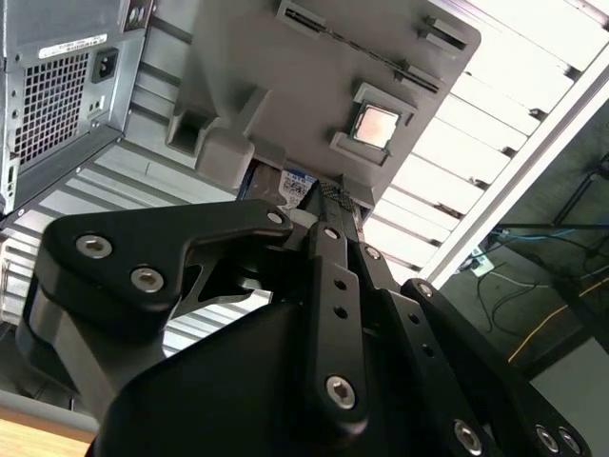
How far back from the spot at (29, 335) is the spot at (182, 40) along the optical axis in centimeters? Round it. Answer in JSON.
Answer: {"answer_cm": 24}
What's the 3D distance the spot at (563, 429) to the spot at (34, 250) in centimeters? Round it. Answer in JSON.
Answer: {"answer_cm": 54}
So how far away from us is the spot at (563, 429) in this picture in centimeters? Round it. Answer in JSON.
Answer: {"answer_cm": 8}
